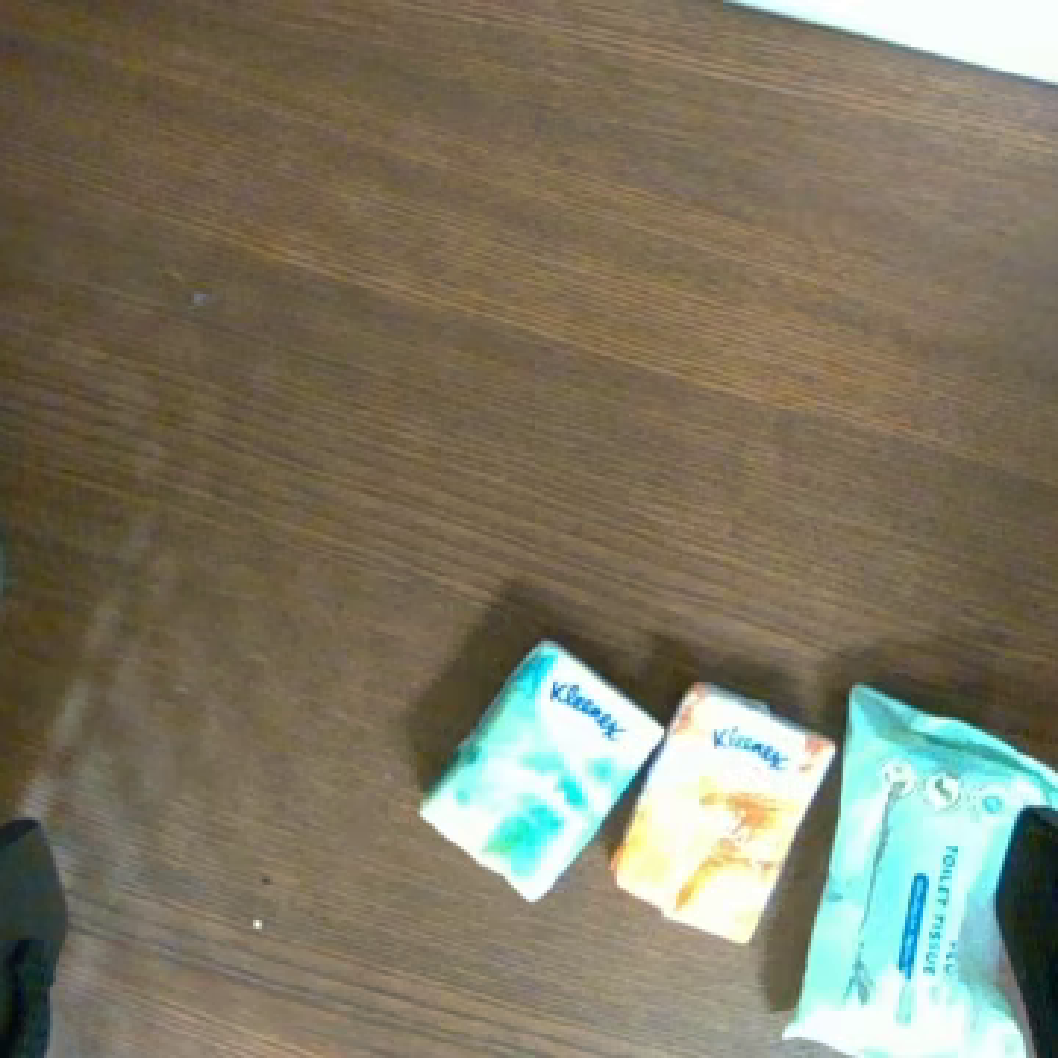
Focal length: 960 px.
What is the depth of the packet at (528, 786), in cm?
33.0
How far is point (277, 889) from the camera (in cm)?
35.8
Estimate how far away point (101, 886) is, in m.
0.362
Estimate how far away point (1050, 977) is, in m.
0.087
